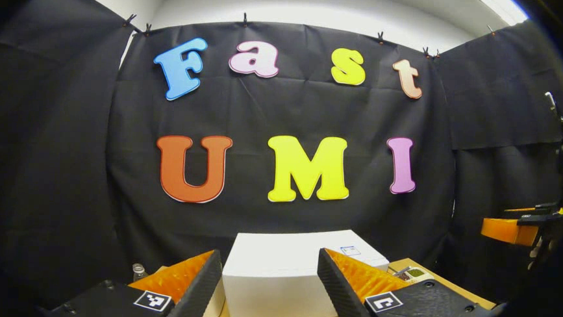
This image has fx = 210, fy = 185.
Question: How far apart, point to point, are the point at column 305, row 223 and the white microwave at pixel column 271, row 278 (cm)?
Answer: 42.9cm

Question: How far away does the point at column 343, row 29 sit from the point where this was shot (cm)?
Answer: 88.7cm

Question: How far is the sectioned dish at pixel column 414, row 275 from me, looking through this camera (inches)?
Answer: 21.5in

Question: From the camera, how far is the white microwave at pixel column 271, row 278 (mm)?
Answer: 364mm

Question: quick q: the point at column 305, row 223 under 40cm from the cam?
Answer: nope

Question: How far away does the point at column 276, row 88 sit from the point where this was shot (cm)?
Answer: 80.8cm

